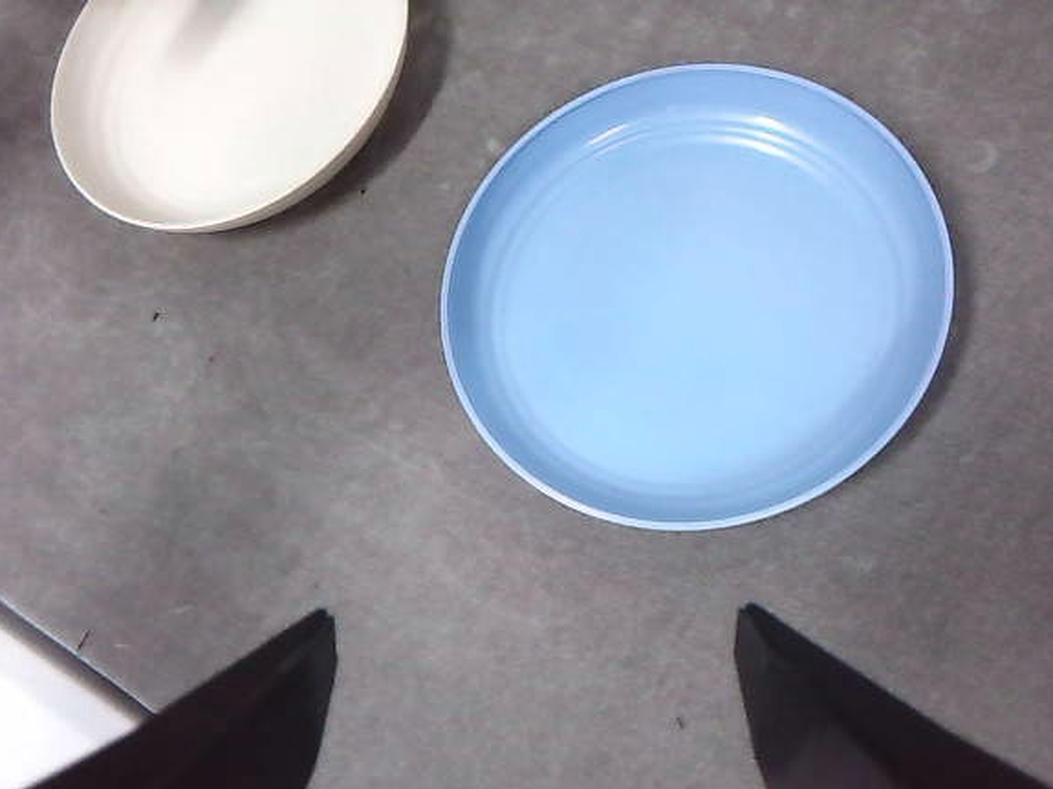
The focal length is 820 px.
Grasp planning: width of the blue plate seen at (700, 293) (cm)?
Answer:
Edge to edge, the blue plate seen at (700, 293) spans 20.0 cm.
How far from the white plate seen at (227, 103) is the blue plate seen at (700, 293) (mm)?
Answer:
The estimated distance from the white plate seen at (227, 103) to the blue plate seen at (700, 293) is 271 mm.
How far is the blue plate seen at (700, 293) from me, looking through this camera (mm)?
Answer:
The blue plate seen at (700, 293) is at a depth of 349 mm.
